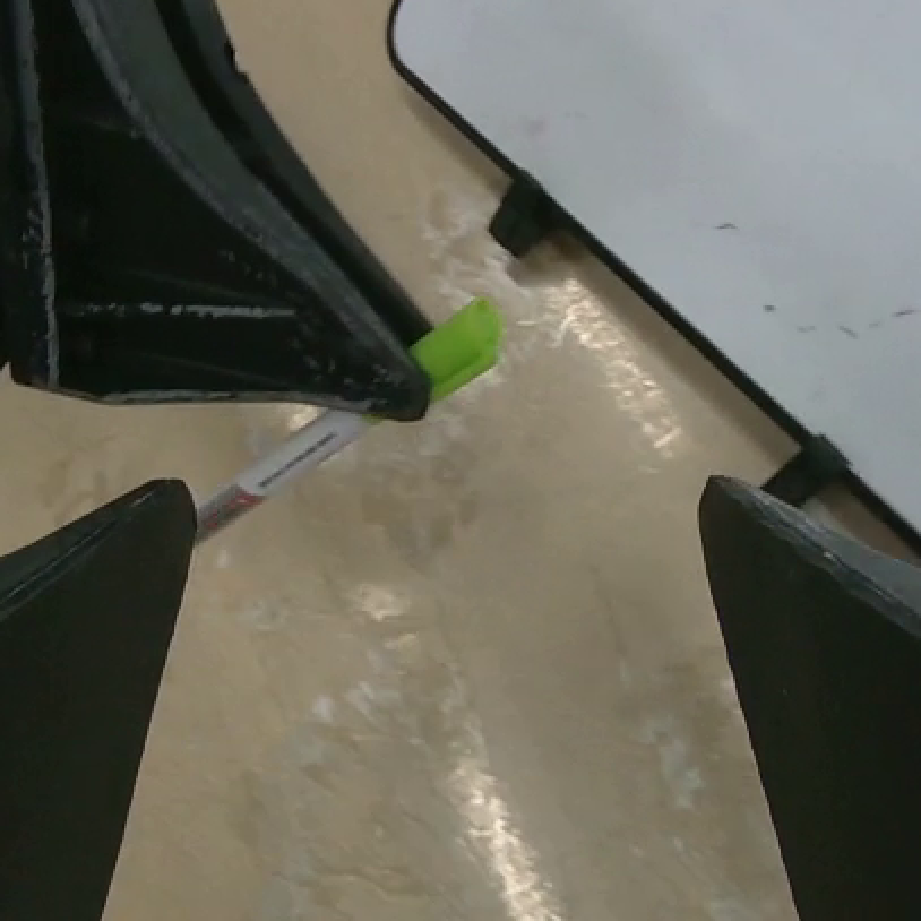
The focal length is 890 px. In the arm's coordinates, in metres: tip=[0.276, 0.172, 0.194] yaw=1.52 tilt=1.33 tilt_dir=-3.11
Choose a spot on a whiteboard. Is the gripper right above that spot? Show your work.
Whiteboard: pixel (833, 78)
Where the gripper would land: (611, 659)
Error right in the picture ≈ 0.094 m
Error up in the picture ≈ 0.158 m
Picture right, in the arm's axes = (cos(yaw), sin(yaw)) = (cos(1.52), sin(1.52)) = (0.051, 0.999)
Picture up, in the arm's axes = (-sin(yaw), cos(yaw)) = (-0.999, 0.051)
Move = error right × picture right + error up × picture up = 0.094 × (0.051, 0.999) + 0.158 × (-0.999, 0.051) = (-0.153, 0.102) m
Target = tip + move = (0.276, 0.172) + (-0.153, 0.102) = (0.123, 0.274) m
Length of the move = √((-0.153)² + 0.102²) = 0.184 m
Lined up (within 0.02 m)? 0.184 ≥ 0.02, so no
